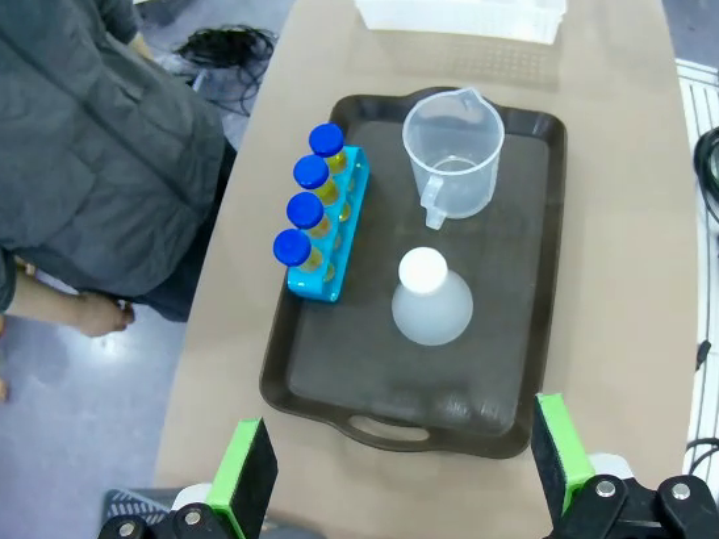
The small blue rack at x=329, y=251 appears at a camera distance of 19.2 inches.
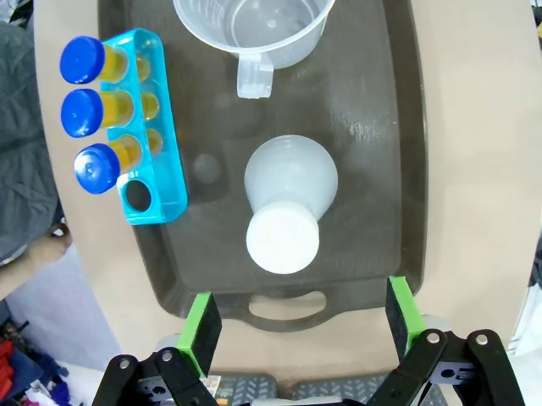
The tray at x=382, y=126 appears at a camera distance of 10.4 inches.
